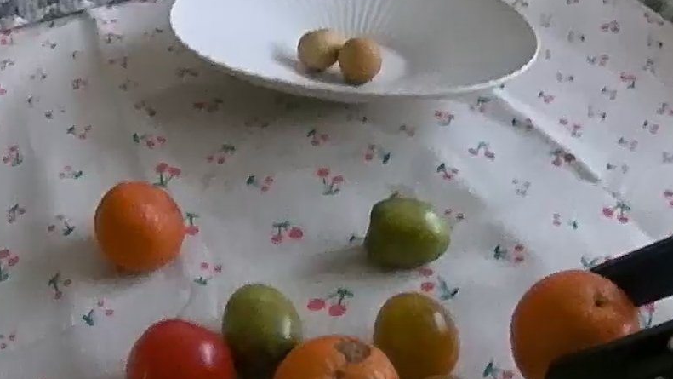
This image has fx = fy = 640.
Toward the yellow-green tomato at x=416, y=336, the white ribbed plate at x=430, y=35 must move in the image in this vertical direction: down.
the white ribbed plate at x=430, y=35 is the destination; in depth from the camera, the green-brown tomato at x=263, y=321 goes farther
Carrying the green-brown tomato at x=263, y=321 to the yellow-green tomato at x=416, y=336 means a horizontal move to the right in the frame.
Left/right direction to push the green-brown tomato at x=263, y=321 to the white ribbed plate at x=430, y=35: right.
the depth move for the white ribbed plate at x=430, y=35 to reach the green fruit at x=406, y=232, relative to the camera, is closer
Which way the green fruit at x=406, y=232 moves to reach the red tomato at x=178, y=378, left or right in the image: left.
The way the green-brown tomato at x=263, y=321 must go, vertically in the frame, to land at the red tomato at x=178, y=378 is down.
